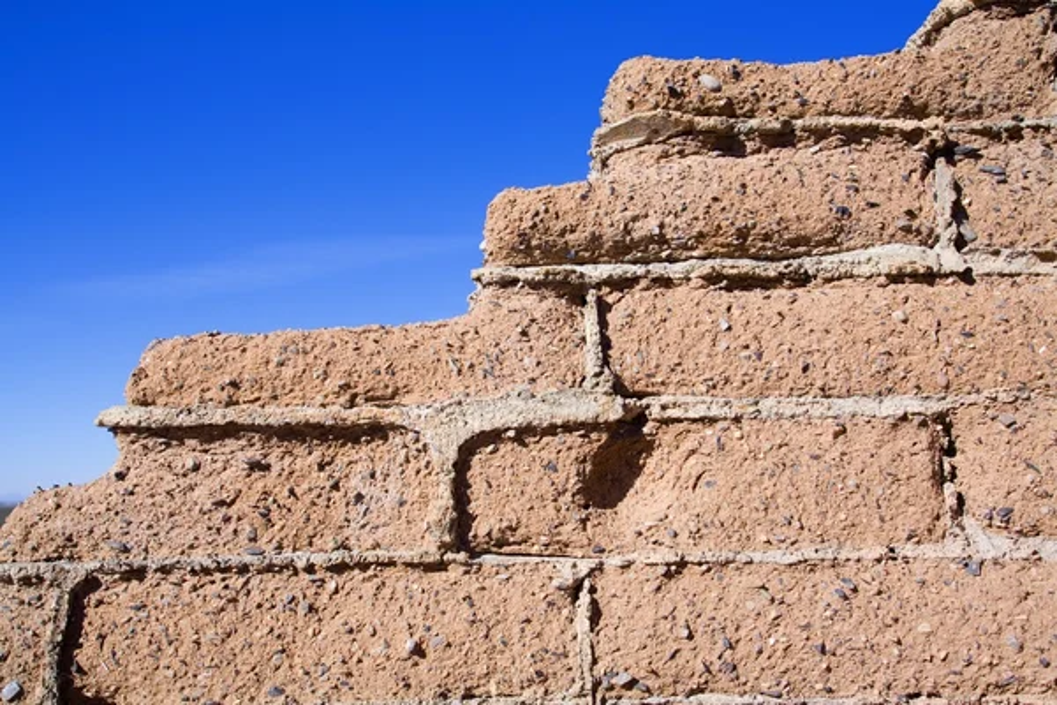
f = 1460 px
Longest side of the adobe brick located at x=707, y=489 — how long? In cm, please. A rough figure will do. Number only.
36
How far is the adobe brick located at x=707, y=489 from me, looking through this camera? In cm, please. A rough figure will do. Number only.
110
